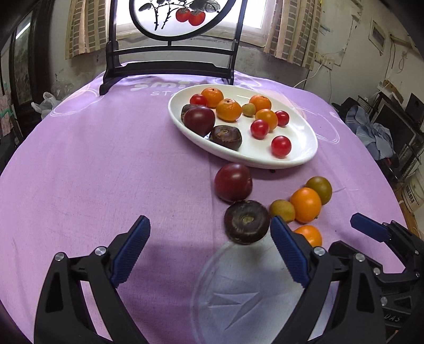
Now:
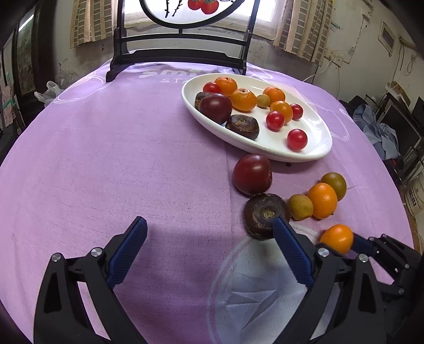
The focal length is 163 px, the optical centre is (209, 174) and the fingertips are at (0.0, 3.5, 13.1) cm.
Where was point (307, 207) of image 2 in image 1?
[288, 212]
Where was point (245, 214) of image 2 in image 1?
[225, 220]
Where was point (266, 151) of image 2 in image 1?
[247, 160]
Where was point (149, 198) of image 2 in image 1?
[137, 206]
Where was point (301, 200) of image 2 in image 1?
[282, 205]
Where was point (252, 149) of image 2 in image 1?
[233, 158]
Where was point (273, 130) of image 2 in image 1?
[257, 138]
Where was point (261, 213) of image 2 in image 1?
[241, 219]
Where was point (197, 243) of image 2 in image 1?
[180, 248]
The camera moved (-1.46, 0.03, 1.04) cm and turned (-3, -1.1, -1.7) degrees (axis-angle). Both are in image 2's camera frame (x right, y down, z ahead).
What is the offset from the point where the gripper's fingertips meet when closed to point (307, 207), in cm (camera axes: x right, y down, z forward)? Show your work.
In image 1: (288, 212)
Lens distortion: too large to triangulate
Depth by eye: about 13.4 cm
Right of the camera: about 9.4 cm
Down from the camera: about 3.2 cm
Offset = (right, down, depth) - fingertips = (9.4, 3.2, 13.4) - (0.0, 3.5, 13.1) = (9.4, -0.3, 0.3) cm
If I closed now, would that point be between the fingertips? no
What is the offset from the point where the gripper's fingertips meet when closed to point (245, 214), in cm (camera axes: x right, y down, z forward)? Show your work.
In image 1: (225, 220)
Lens distortion: small
Corrected for the turn = (225, 220) rotated by (3, 1.1, 1.7) degrees = (227, 211)
Disparity in x = 227 - 245 = -18 px
Pixels from centre = 227 - 209 = 18 px
Depth = (focal length * move right - pixels from centre * move ahead) / disparity = (163 * (-1.46) - 18 * 1.04) / (-18) = (-237.98 - 18.72) / (-18) = -256.7 / (-18) = 14.3 cm
Right of the camera: about 3.3 cm
Down from the camera: about 3.7 cm
Offset = (right, down, depth) - fingertips = (3.3, 3.7, 14.3) - (0.0, 3.5, 13.1) = (3.3, 0.2, 1.2) cm
If I closed now, would that point be between the fingertips? maybe
